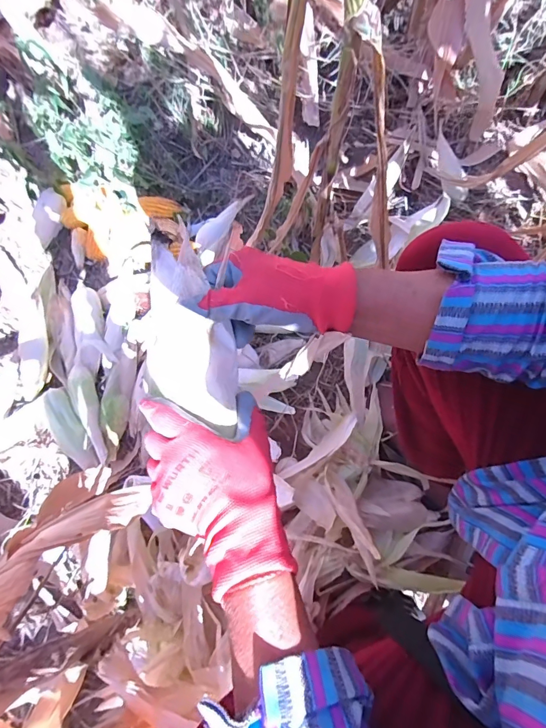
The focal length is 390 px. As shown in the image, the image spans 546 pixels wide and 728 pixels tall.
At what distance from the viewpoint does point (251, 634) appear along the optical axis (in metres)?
0.244

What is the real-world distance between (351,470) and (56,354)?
623mm

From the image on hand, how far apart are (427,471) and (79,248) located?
3.025ft

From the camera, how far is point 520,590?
27.1 cm

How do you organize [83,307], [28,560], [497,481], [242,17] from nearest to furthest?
[28,560] < [497,481] < [83,307] < [242,17]

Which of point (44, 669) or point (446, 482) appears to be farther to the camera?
point (446, 482)

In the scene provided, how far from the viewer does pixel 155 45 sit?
2.934 feet

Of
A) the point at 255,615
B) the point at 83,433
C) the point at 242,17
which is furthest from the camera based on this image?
the point at 242,17

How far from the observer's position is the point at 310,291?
30.7 centimetres

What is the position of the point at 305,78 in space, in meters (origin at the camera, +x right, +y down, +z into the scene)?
(0.072, -0.633, 0.871)

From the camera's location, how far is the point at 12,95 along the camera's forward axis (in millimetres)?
1198

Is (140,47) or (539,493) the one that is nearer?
(539,493)

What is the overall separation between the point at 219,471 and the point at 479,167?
90.7cm

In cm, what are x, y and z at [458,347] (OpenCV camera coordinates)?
(15.5, -1.4, 32.9)

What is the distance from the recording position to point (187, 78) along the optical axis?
0.913 meters

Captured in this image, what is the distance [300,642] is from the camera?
24.5 cm

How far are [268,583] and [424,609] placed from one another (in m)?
0.478

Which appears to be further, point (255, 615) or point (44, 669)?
point (44, 669)

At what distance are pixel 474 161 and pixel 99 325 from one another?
0.880 meters

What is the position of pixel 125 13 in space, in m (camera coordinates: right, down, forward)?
(-0.332, -0.790, 0.886)

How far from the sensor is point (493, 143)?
34.64 inches

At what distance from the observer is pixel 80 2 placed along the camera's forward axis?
1198mm

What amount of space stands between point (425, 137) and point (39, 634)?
4.028 ft
